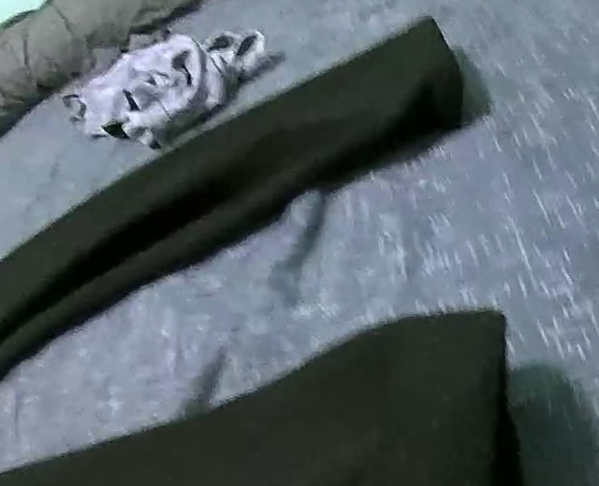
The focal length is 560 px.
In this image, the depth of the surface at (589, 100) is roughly 10.6in.
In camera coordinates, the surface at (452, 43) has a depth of 15.1in.
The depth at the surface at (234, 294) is 11.3in.
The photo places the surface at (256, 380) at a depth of 9.4in.
